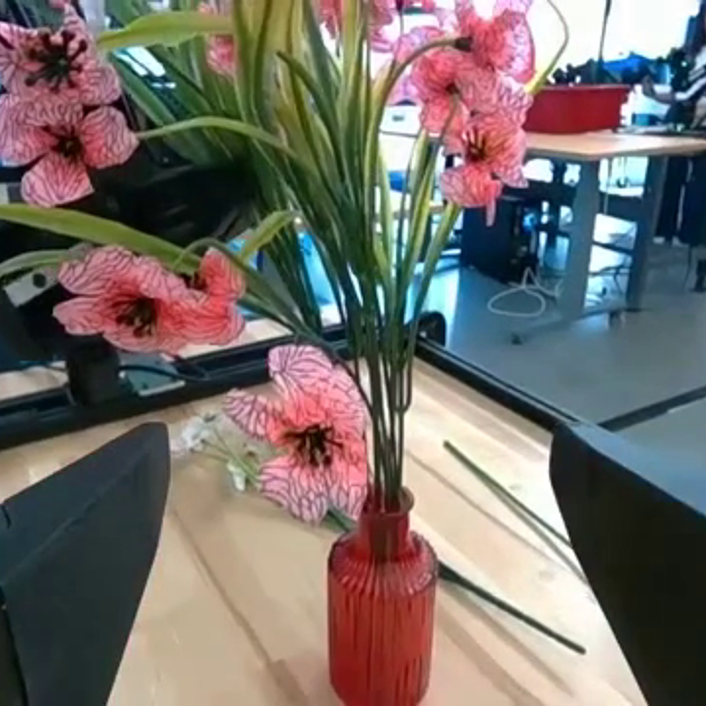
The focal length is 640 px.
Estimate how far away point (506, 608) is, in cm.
41.0
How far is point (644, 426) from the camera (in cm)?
215.8
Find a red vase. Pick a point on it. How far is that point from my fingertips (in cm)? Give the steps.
Where the fingertips would meet: pixel (377, 456), depth: about 10.9 cm
Red vase: pixel (383, 559), depth: about 31.9 cm
Forward = object depth - fingertip depth = 31.9 - 10.9 = 21.0 cm
Right of the fingertips: about 2.4 cm
Down from the fingertips: about 8.8 cm
Distance = sqrt(forward^2 + right^2 + down^2) = sqrt(21.0^2 + 2.4^2 + 8.8^2) = 22.9 cm
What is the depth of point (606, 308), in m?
3.061
